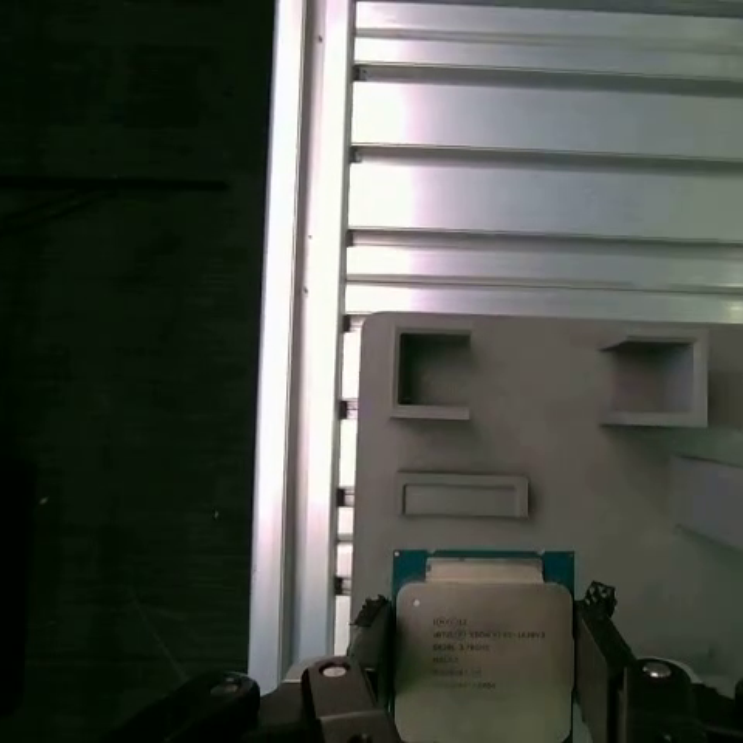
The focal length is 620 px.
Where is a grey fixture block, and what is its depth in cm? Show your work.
Location: (479, 496)
Opposite edges: (401, 494), (528, 496)
Apparent size = sqrt((528 - 401)^2 + (496 - 494)^2) = 127 px
Physical size: about 5.4 cm
Distance from the camera = focal length * physical size / apparent size = 620 * 5.4 / 127 = 26.4 cm
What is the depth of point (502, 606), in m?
0.147
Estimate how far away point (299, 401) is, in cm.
28.5
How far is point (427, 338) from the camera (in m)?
0.255
